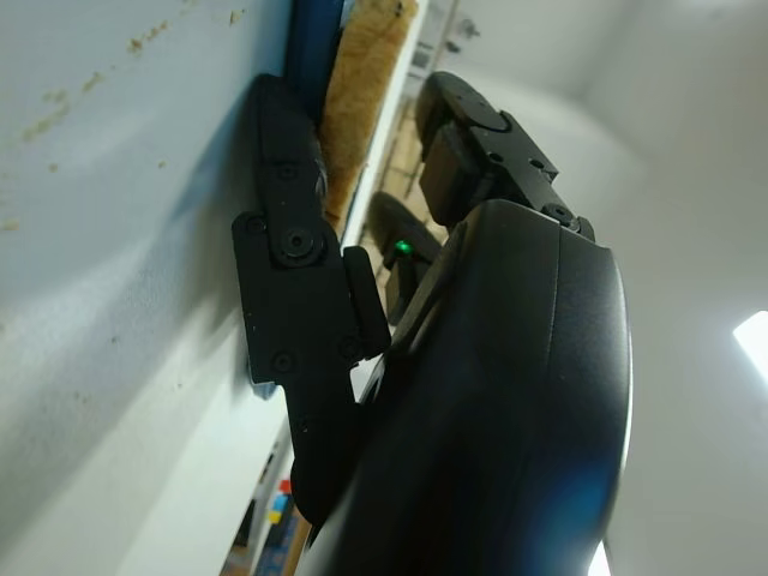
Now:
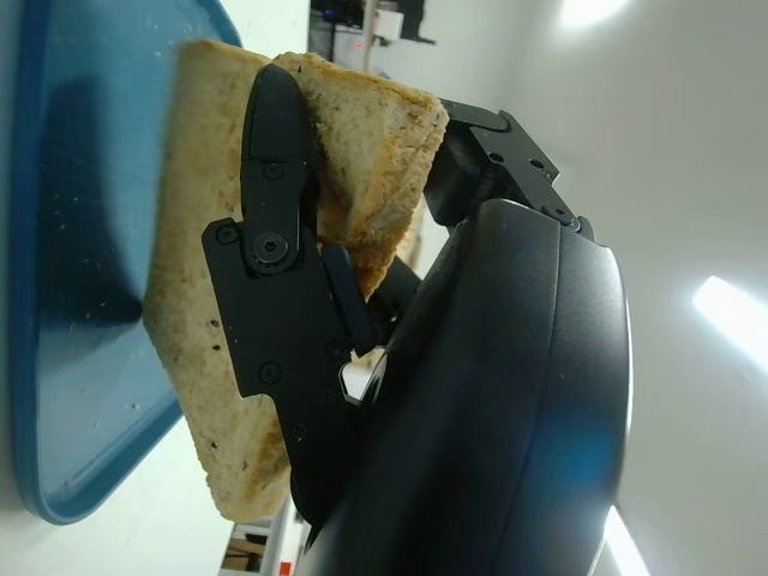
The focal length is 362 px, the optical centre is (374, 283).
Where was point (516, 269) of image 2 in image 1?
on the gripper
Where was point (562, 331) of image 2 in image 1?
on the gripper
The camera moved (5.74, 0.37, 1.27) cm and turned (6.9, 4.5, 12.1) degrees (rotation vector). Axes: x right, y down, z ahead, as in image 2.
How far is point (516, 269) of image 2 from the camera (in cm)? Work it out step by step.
In image 1: it moves with the camera, so can't triangulate
Depth ≈ 6.3 cm
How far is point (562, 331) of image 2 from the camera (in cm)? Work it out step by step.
In image 1: it moves with the camera, so can't triangulate
Depth ≈ 6.0 cm
